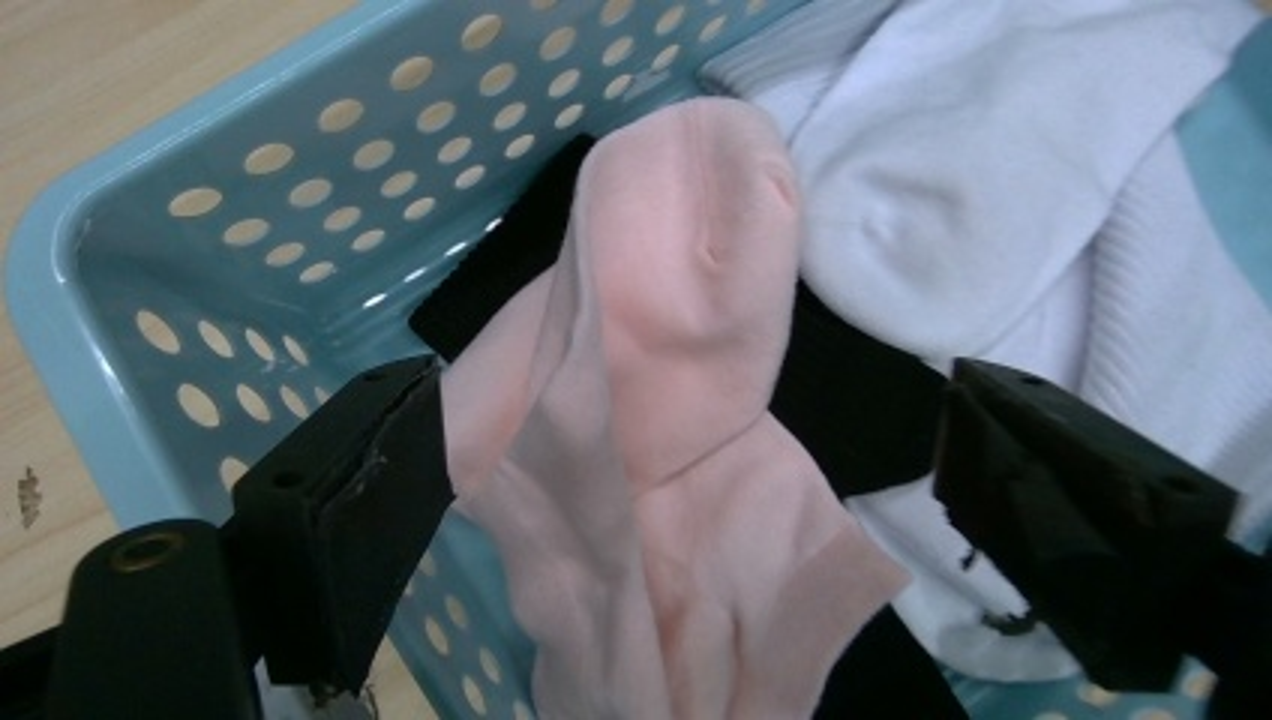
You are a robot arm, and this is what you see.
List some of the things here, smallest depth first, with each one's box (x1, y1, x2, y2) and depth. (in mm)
- blue plastic basket: [6, 0, 1272, 717], 131 mm
- white sock: [792, 0, 1260, 363], 158 mm
- pink sock: [444, 99, 903, 717], 159 mm
- black sock: [411, 138, 966, 720], 162 mm
- white sock: [849, 249, 1095, 681], 174 mm
- white sock: [1080, 135, 1272, 546], 174 mm
- white sock: [699, 0, 900, 141], 180 mm

